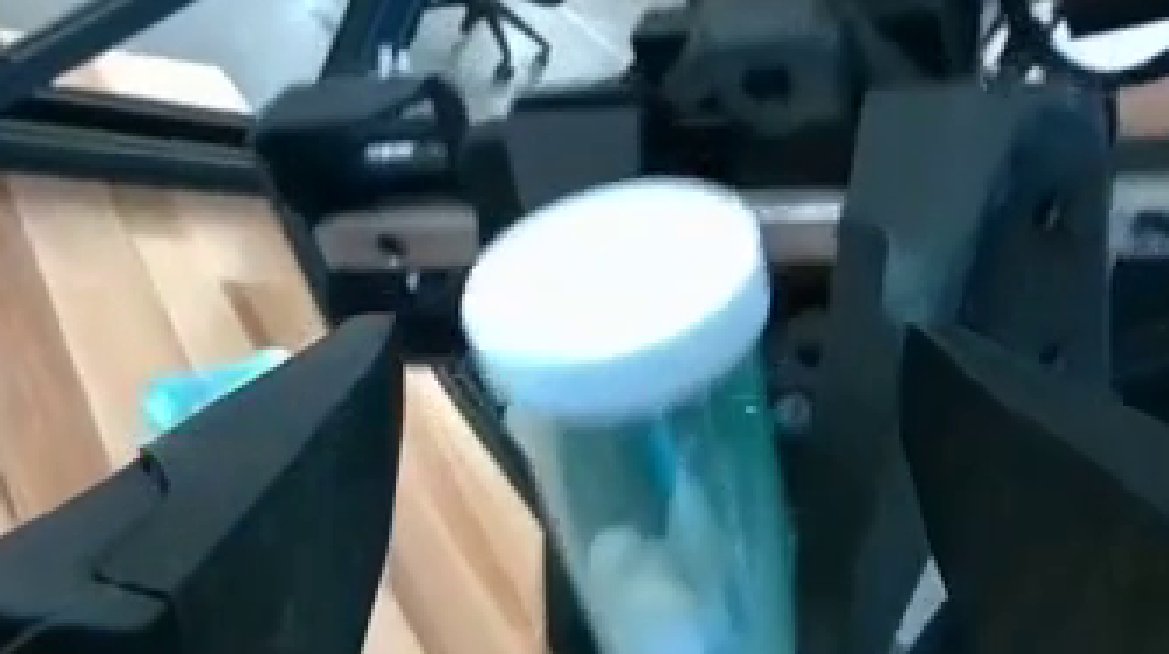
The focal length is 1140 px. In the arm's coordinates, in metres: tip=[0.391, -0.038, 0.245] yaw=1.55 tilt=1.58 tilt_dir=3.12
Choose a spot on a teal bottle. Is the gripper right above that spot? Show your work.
Teal bottle: pixel (677, 466)
Spot straight below the gripper: (675, 374)
Gap right in the image: about -0.001 m
Gap up in the image: about -0.012 m
Image right, in the arm's axes = (cos(yaw), sin(yaw)) = (cos(1.55), sin(1.55)) = (0.021, 1.000)
Image up, in the arm's axes = (-sin(yaw), cos(yaw)) = (-1.000, 0.021)
Move = gap right * image right + gap up * image up = -0.001 * (0.021, 1.000) + (-0.012) * (-1.000, 0.021) = (0.012, -0.001) m
Target = tip + move = (0.391, -0.038) + (0.012, -0.001) = (0.403, -0.039) m
Distance to move = sqrt(0.012^2 + (-0.001)^2) = 0.012 m
Lined up (within 0.02 m)? 0.012 < 0.02, so yes
